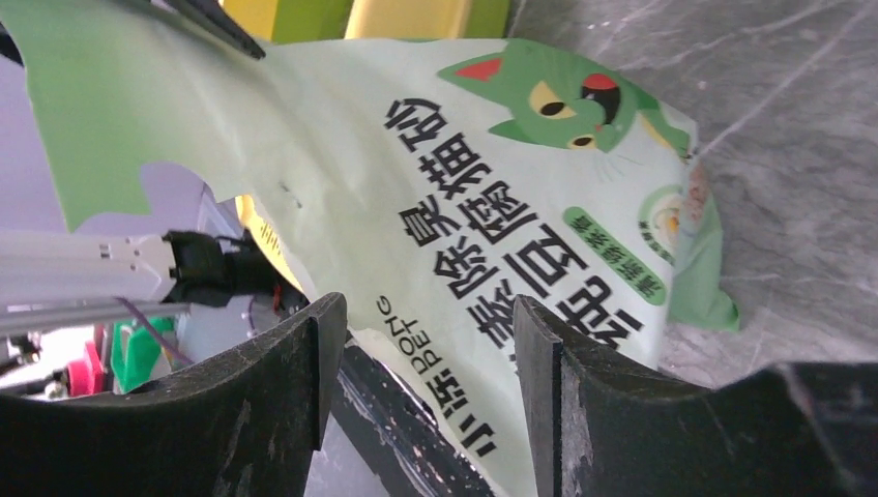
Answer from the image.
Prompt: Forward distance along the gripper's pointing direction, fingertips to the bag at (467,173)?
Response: ~80 millimeters

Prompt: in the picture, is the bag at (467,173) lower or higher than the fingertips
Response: higher

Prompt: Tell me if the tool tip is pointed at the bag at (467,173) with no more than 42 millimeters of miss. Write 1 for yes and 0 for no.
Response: 1

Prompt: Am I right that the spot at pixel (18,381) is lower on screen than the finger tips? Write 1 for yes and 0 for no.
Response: 1

